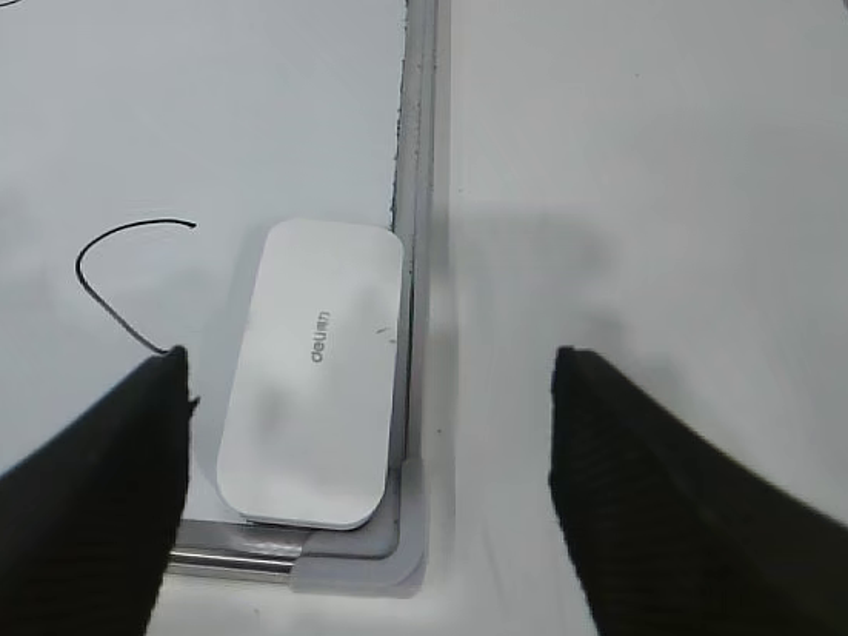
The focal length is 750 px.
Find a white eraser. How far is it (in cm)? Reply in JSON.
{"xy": [313, 368], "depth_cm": 28.9}
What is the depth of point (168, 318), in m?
0.34
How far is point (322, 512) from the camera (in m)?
0.26
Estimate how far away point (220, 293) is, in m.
0.34
